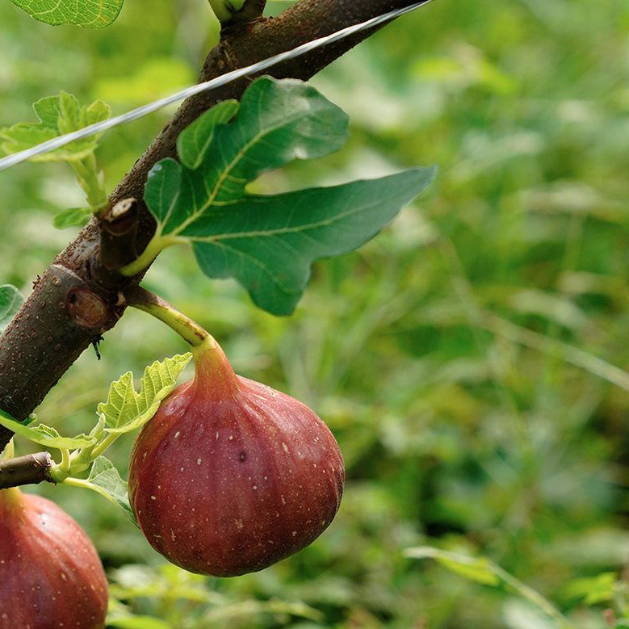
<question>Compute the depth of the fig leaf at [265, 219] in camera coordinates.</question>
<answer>0.324 m</answer>
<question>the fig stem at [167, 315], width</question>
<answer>0.005 m</answer>
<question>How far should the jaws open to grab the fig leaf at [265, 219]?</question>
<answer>0.064 m</answer>
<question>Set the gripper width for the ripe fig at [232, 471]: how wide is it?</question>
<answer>0.052 m</answer>
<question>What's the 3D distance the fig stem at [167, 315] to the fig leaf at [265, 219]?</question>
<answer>0.038 m</answer>
